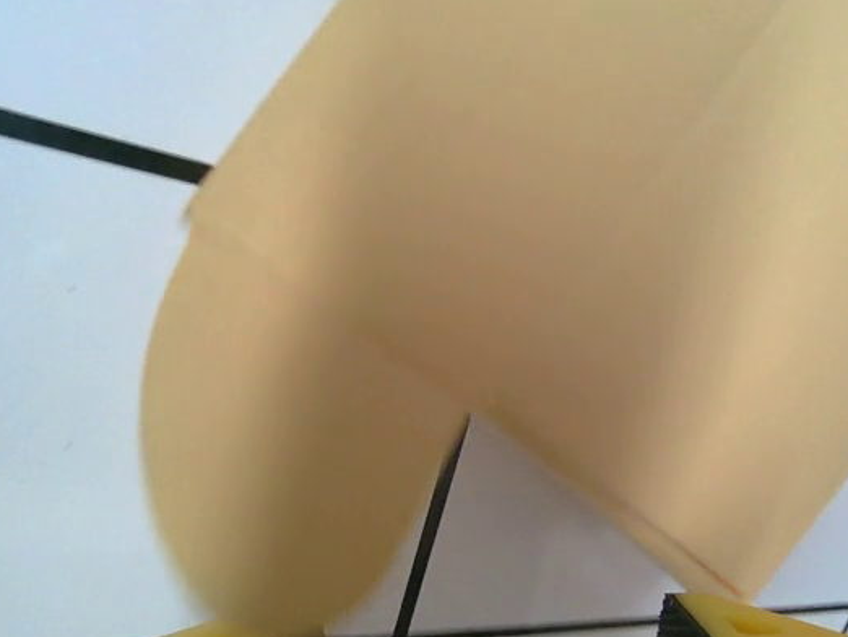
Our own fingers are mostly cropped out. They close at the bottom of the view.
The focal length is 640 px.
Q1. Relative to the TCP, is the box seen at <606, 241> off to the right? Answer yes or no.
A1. yes

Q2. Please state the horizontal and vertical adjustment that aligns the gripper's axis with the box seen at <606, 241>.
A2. right: 2.7 cm and up: 3.9 cm

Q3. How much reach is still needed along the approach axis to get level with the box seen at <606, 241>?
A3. around 7.6 cm

